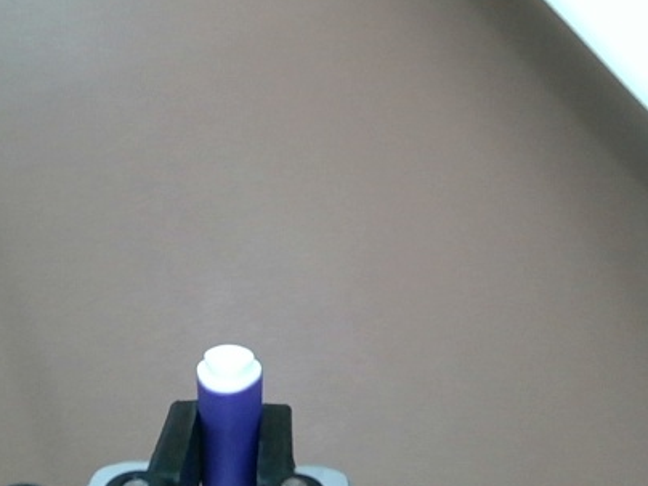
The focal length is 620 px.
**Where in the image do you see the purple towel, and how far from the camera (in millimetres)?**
purple towel not visible

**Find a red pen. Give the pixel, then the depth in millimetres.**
not in frame

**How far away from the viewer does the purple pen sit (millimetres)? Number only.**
155

